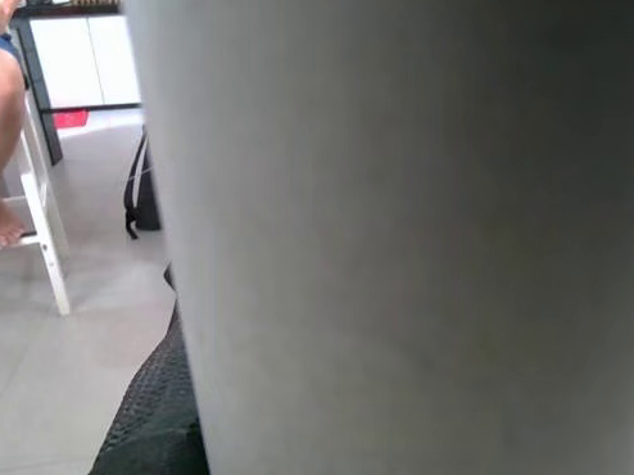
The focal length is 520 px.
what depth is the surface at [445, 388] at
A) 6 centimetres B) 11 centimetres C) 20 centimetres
A

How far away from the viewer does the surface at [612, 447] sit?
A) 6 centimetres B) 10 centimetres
A

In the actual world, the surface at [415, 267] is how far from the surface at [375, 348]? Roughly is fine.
1 centimetre

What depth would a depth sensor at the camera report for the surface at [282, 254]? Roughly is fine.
5 centimetres

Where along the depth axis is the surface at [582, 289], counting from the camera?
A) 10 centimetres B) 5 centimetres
B

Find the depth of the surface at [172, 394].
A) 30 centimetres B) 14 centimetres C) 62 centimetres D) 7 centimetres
D

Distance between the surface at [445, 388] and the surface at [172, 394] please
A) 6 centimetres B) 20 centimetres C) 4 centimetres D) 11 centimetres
C

